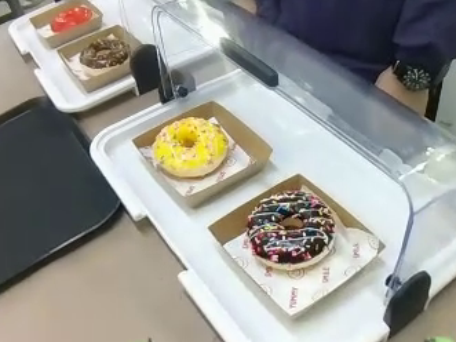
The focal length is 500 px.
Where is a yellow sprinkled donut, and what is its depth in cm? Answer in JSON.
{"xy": [192, 145], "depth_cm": 64.4}
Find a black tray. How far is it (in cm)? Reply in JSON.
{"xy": [17, 193], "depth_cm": 62.9}
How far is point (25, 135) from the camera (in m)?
0.714
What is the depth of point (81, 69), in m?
0.811
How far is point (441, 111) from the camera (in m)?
2.159
